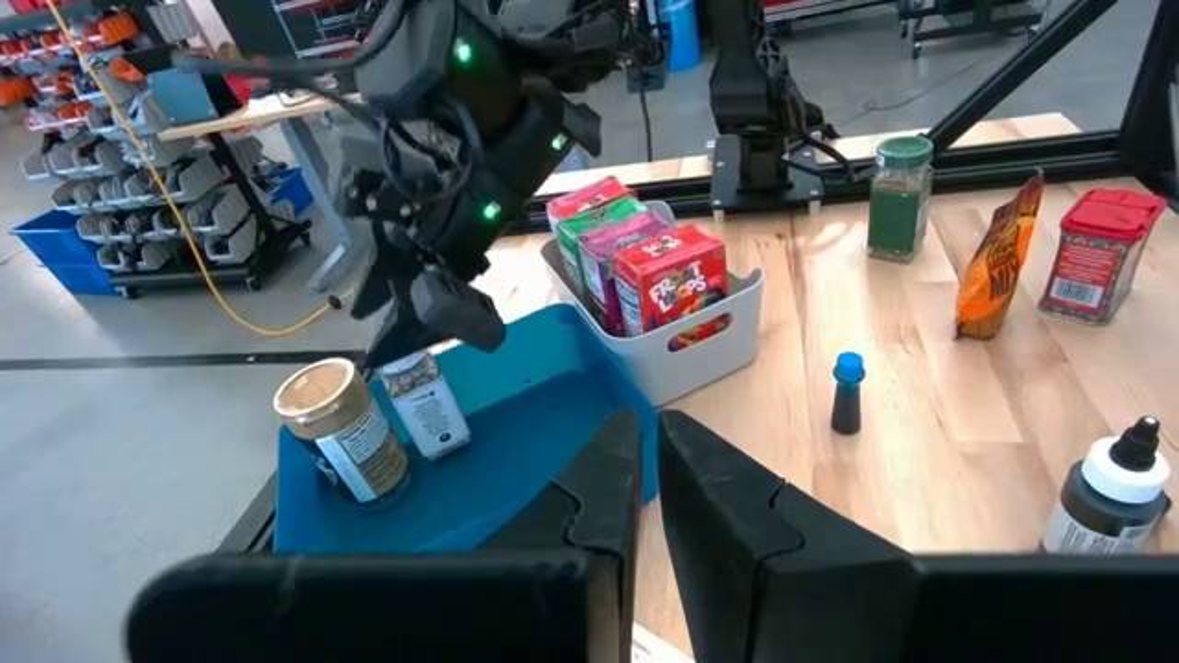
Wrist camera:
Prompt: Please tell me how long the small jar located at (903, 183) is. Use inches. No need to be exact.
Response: 4 inches

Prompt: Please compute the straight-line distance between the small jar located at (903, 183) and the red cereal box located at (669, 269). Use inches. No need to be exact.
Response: 10 inches

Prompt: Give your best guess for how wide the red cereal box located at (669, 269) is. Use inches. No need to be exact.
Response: 3 inches

